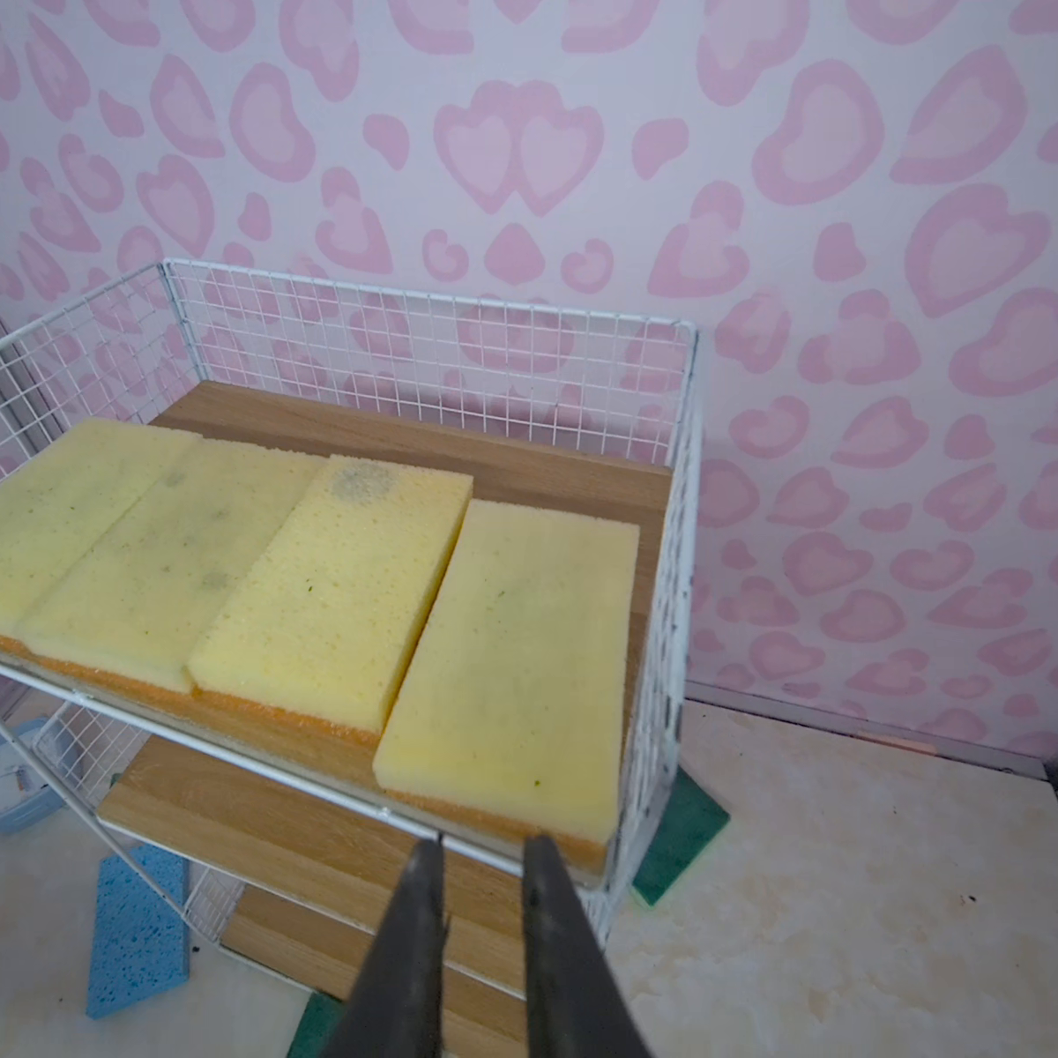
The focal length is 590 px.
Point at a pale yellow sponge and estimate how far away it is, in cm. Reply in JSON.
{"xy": [499, 740], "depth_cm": 17.7}
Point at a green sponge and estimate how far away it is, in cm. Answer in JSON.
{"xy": [693, 817], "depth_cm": 56.6}
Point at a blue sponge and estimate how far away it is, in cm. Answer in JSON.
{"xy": [141, 942], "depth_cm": 51.3}
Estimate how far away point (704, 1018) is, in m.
0.48
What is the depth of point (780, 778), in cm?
61.0
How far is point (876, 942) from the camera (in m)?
0.51
